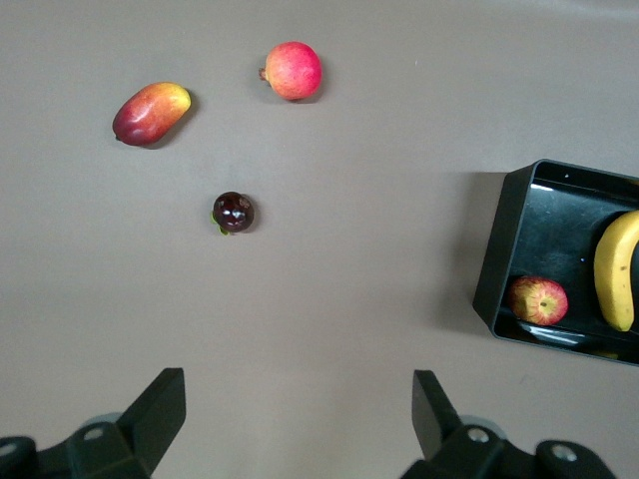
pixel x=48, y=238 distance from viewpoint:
0.622 m.
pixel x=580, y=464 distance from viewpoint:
0.092 m.
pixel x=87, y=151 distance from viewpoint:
0.604 m.
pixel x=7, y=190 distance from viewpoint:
0.615 m.
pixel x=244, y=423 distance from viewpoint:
0.648 m.
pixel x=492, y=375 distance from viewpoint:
0.625 m.
